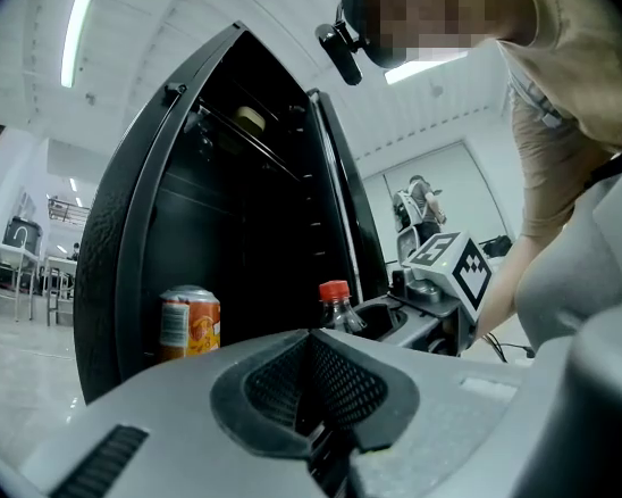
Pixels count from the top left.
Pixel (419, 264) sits 168 millimetres from the camera.
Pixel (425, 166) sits 2858 millimetres from the camera.
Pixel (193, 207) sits 367 millimetres from the camera.
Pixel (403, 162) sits 2996 millimetres from the camera.
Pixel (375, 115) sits 2316 millimetres from the camera.
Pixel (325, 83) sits 1670 millimetres from the camera.
